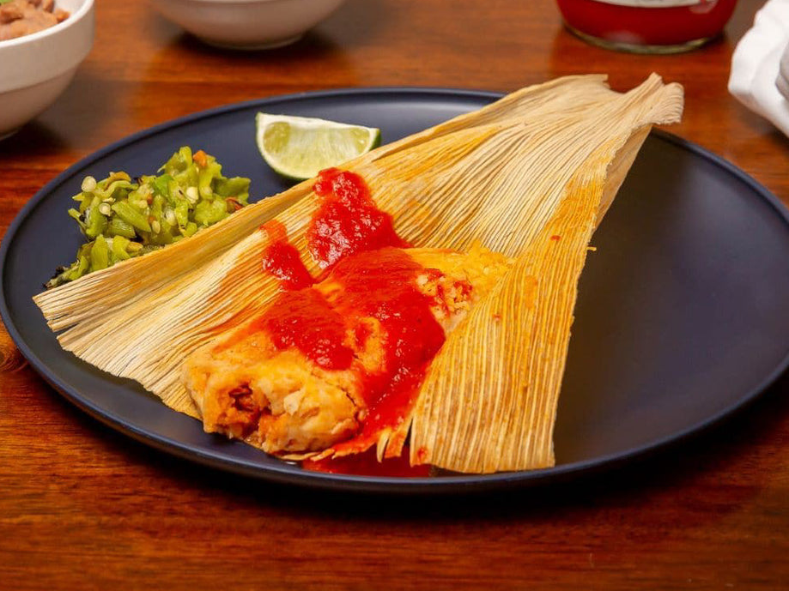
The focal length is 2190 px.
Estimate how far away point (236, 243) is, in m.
0.73
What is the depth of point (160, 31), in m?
0.94
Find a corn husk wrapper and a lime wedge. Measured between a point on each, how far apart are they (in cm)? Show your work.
Corn husk wrapper: at (440, 205), depth: about 74.4 cm
Lime wedge: at (309, 143), depth: about 79.6 cm
Gap in the image plane: about 4.9 cm
Depth gap = 79.6 - 74.4 = 5.2 cm
Distance = sqrt(gap in the image plane^2 + depth gap^2) = sqrt(4.9^2 + 5.2^2) = 7.1 cm
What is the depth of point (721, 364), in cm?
67.9
